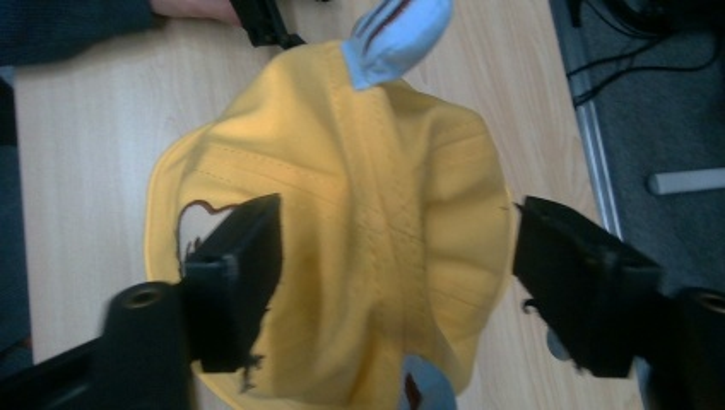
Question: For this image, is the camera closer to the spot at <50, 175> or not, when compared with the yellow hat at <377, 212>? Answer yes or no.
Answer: No.

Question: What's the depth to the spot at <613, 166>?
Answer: 124.4 cm.

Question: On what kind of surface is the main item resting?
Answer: A light wood-grain tabletop

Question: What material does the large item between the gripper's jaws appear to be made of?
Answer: Fabric

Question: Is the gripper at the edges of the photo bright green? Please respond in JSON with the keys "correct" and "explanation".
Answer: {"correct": false, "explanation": "The gripper is black, not bright green."}

